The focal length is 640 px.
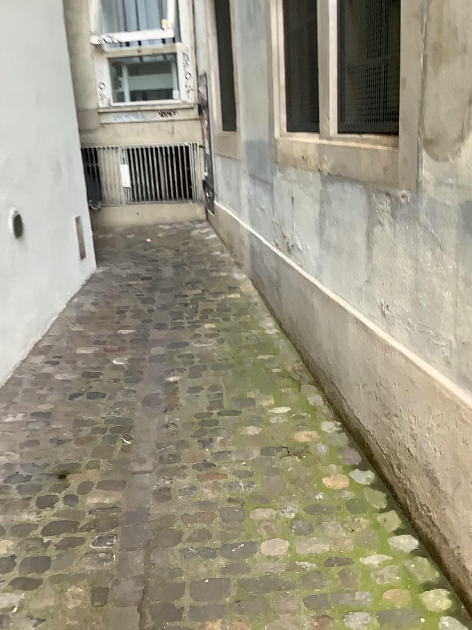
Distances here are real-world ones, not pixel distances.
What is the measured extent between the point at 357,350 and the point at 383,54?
1.04 meters

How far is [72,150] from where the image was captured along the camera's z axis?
471 centimetres

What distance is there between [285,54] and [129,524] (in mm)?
2330

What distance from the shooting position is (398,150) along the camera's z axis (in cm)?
186

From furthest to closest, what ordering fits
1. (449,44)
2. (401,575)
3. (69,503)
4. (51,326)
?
(51,326) > (69,503) > (401,575) > (449,44)

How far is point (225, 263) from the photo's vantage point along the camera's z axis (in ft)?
15.8

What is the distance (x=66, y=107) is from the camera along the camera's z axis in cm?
466

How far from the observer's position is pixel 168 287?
437 centimetres

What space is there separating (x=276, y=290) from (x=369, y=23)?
1696 mm

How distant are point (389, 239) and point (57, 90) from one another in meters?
3.20

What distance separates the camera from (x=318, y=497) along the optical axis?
7.22 feet

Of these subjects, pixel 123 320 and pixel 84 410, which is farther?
pixel 123 320

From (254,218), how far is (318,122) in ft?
4.39

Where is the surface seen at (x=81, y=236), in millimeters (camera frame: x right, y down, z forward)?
(-1156, -586, 4772)

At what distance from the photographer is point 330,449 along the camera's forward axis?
248 cm

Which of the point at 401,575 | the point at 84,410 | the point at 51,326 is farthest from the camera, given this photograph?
the point at 51,326

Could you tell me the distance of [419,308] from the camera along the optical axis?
1858 mm

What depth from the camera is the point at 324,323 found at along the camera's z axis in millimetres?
2769

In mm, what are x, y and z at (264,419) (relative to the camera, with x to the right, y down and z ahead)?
(119, 439, 2696)

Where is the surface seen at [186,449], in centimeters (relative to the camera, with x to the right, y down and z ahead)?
(-20, 53, 252)

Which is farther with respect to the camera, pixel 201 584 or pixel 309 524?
pixel 309 524

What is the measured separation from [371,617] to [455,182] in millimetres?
1156

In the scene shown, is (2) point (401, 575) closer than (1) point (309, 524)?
Yes
